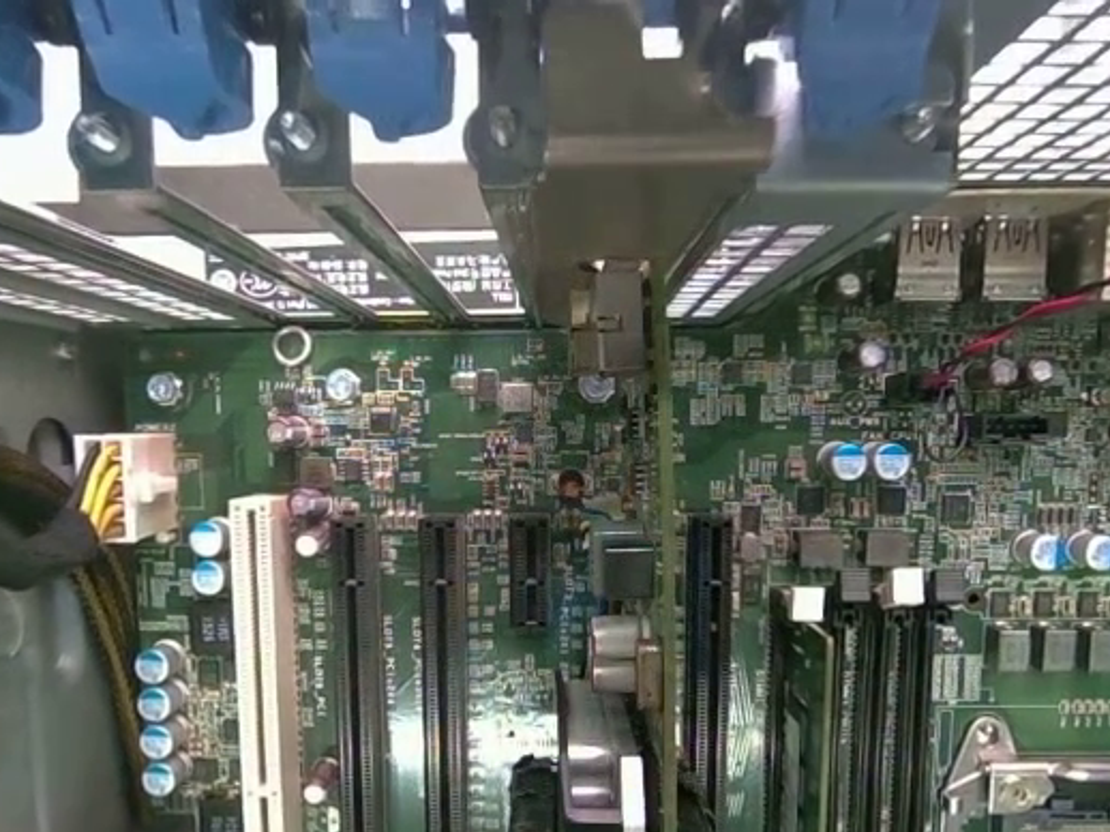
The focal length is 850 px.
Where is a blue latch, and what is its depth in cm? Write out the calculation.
Pixel: (382, 56)
Edge pixels: (313, 71), (455, 71)
Apparent size = 455 - 313 = 142 px
Actual size ≈ 1.2 cm
Distance = focal length × actual size / apparent size = 850 × 1.2 / 142 = 7.2 cm
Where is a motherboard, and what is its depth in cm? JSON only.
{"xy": [489, 449], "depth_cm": 19.4}
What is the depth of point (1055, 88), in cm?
10.7
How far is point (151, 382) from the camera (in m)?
0.193
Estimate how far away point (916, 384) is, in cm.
17.4
